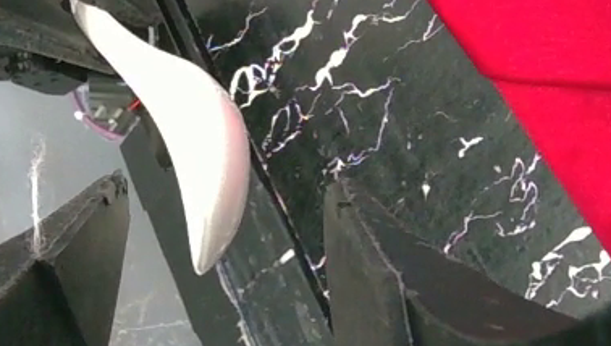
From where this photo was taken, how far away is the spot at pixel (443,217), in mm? 379 mm
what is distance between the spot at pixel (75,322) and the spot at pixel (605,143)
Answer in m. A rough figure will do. 0.26 m
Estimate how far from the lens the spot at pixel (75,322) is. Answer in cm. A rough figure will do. 10 cm
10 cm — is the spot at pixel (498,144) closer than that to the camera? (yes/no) No
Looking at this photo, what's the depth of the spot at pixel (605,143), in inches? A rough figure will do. 12 in
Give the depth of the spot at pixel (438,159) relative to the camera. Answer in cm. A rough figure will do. 38 cm
